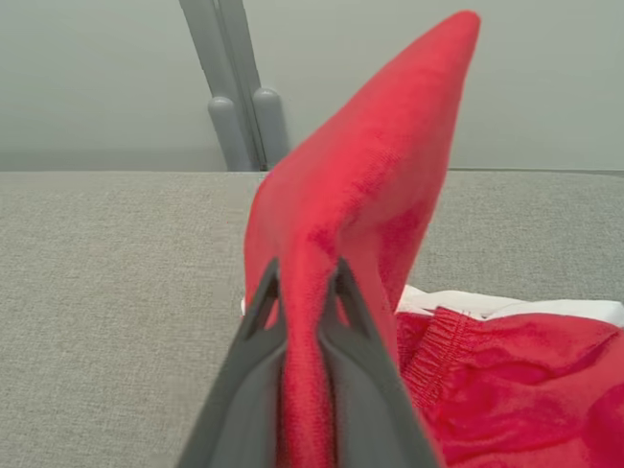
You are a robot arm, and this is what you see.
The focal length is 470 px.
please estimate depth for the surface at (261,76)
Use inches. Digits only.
22.0

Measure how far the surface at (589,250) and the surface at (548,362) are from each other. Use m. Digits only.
0.127

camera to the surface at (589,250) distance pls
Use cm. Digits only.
32.0

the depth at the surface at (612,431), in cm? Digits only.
21.9

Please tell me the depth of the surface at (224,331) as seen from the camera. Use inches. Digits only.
11.3

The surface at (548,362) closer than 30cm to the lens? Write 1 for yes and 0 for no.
1

